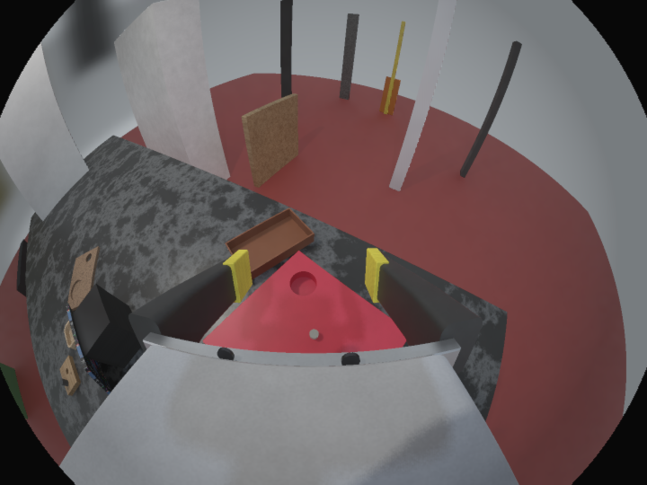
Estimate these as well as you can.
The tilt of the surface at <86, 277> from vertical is 89 degrees.
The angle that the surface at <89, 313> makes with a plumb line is 90 degrees.
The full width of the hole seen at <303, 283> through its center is 3.4 cm.
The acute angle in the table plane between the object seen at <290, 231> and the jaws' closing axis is 38 degrees.
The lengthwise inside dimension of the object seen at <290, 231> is 12.1 cm.
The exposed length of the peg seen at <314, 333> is 0.8 cm.
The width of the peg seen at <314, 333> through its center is 1.0 cm.
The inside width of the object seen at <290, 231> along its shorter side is 6.7 cm.
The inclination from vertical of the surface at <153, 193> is 90 degrees.
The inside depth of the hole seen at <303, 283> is 1.6 cm.
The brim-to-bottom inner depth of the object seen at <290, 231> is 1.9 cm.
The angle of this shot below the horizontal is 54 degrees.
